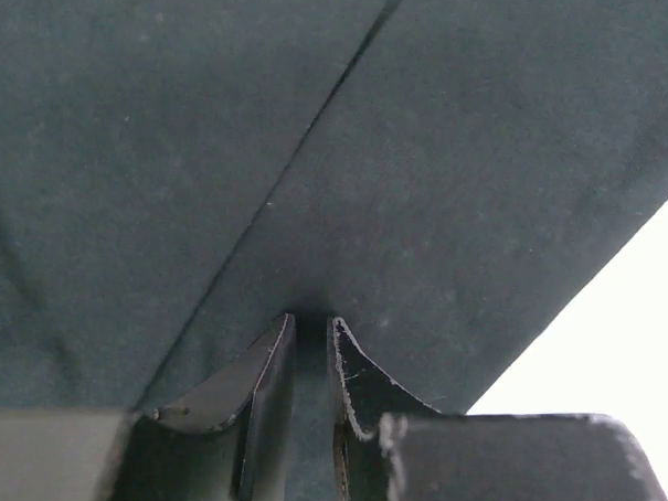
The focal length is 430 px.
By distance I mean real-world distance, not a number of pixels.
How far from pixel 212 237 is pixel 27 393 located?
89 millimetres

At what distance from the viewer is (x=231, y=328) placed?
0.481 feet

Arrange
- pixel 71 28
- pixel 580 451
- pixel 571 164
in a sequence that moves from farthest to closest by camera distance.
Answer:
pixel 571 164 → pixel 71 28 → pixel 580 451

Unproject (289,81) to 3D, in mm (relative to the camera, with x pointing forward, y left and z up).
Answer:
(123, 13, 48)

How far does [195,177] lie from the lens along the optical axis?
129mm

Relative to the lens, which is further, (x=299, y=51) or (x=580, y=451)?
(x=299, y=51)

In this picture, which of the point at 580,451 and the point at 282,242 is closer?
the point at 580,451

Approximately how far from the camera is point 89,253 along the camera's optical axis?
0.441 feet

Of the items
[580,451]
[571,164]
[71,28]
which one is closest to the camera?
[580,451]

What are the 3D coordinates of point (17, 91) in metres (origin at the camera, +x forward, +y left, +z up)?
(0.118, 0.088, 0.044)

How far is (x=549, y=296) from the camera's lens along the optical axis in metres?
0.158

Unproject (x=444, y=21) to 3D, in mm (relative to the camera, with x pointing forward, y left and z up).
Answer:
(123, -32, 66)

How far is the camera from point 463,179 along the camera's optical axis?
0.138 meters

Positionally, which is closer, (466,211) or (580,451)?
(580,451)

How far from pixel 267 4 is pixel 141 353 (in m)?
0.118

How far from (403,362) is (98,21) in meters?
0.143

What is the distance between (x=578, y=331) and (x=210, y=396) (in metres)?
0.149

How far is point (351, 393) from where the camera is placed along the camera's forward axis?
82mm

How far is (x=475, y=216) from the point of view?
5.63 inches

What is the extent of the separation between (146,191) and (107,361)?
0.207 ft

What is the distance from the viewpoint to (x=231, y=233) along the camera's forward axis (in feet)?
0.446

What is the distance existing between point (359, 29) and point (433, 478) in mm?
119

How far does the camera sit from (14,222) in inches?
5.06
